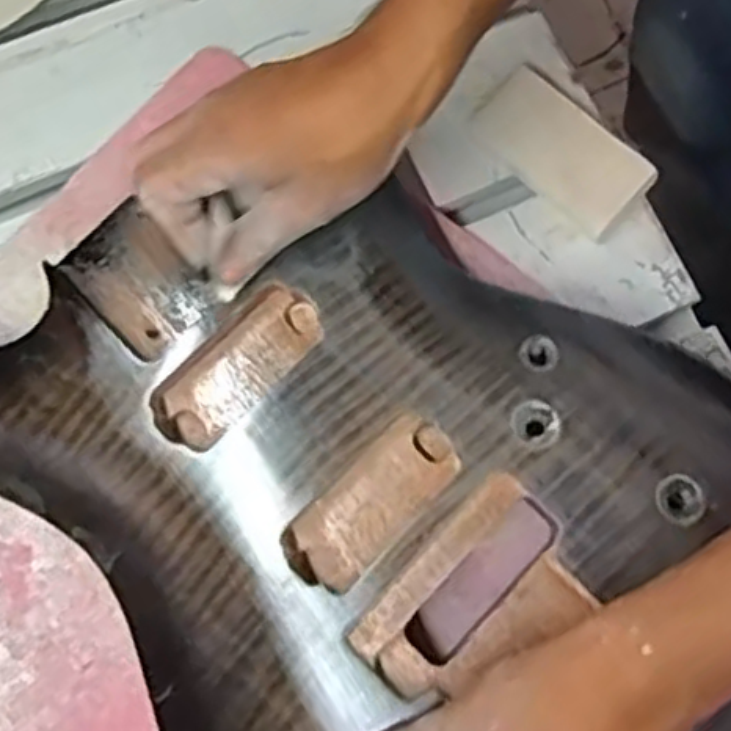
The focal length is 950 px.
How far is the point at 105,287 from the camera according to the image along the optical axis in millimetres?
482

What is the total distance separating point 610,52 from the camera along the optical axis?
53.08 inches

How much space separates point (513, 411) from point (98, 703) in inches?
9.04

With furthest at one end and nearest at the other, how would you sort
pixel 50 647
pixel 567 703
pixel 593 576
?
pixel 50 647 → pixel 593 576 → pixel 567 703

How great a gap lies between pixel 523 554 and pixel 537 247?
0.518 ft

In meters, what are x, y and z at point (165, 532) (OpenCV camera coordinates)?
(-0.085, 0.071, 0.440)

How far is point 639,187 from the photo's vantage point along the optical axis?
1.605 ft

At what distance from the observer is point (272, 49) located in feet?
1.78

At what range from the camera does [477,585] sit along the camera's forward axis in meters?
0.47

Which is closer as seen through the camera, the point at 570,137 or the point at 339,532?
the point at 339,532

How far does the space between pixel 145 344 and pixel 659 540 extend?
0.26 meters

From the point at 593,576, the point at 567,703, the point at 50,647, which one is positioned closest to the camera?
the point at 567,703

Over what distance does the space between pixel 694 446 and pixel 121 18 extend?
396 mm

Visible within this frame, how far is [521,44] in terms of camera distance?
51.0cm

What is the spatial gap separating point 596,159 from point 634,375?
13.0 centimetres

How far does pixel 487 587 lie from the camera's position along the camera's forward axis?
46.7 cm

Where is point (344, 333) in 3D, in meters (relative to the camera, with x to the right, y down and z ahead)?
(-0.009, -0.015, 0.446)

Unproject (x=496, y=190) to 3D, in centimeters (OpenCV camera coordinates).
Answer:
(7.4, -9.9, 52.8)

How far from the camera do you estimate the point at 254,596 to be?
0.43 metres

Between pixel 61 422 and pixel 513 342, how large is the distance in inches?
8.16

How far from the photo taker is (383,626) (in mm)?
424

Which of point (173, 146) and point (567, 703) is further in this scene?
point (173, 146)

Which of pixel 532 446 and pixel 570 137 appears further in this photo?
pixel 570 137
